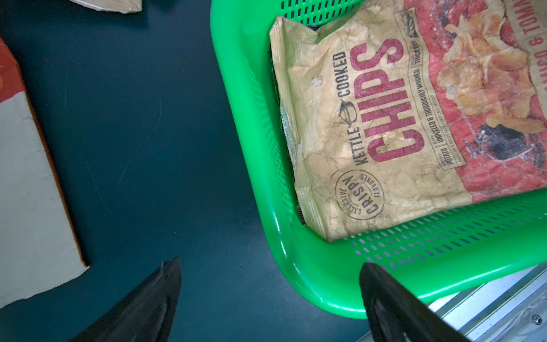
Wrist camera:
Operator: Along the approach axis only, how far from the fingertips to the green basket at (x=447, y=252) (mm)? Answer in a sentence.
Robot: The forward offset of the green basket at (x=447, y=252) from the gripper's fingertips along the gripper's axis is 35 millimetres.
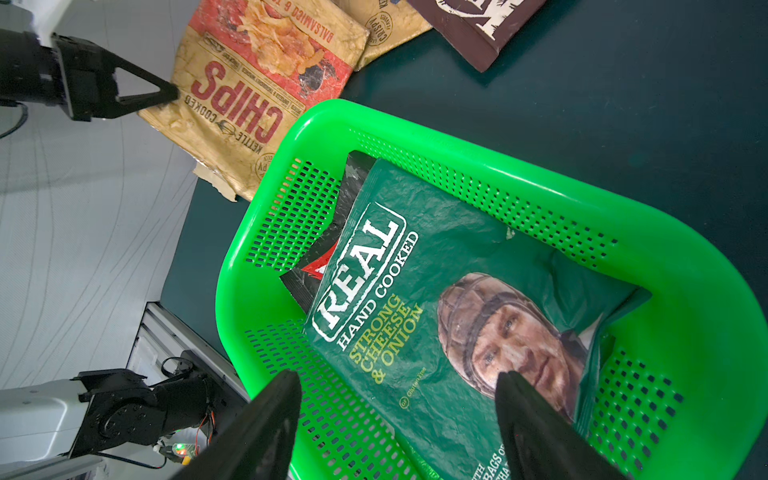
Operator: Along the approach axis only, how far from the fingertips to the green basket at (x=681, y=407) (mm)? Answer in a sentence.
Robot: The forward offset of the green basket at (x=681, y=407) from the gripper's fingertips along the gripper's axis is 18 millimetres.
